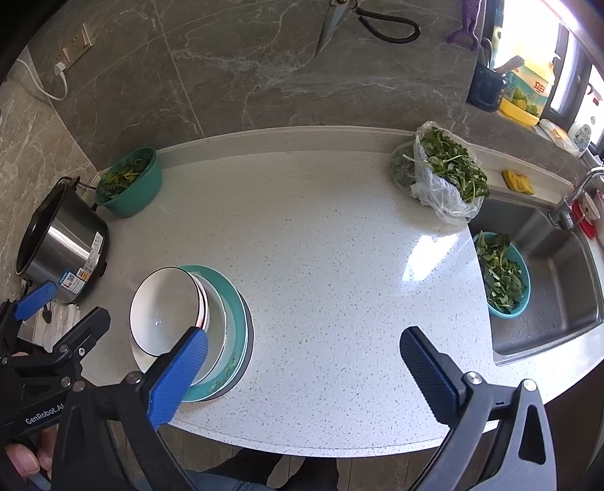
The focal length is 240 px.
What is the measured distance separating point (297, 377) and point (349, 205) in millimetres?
304

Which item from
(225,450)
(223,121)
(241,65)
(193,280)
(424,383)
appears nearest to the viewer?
(424,383)

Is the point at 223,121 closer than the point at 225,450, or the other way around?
the point at 223,121

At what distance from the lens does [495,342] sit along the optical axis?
1.401ft

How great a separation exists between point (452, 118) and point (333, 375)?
0.563m

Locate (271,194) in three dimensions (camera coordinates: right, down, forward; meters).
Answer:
(-0.060, -0.101, 0.452)

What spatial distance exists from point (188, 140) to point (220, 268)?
1.189 ft

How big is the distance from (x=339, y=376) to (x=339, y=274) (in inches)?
5.99

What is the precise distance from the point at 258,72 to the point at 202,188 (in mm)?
283

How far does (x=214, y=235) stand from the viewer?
1.357ft

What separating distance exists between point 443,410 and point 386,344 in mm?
255

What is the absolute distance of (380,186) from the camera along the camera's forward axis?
1.444ft

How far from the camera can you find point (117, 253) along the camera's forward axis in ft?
1.392

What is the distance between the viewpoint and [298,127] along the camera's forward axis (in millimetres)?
472

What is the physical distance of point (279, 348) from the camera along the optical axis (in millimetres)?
301

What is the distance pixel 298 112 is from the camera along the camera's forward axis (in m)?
0.441

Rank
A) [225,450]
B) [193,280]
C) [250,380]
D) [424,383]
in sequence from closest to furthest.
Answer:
[424,383] → [193,280] → [250,380] → [225,450]

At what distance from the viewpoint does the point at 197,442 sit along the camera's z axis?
28.24 inches

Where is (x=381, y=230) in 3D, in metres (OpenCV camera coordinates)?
(0.137, -0.028, 0.388)

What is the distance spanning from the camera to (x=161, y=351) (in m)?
0.227

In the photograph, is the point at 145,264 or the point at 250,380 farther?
the point at 145,264

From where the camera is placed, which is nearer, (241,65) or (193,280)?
(193,280)

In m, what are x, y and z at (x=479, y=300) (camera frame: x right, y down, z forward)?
(0.299, 0.086, 0.302)
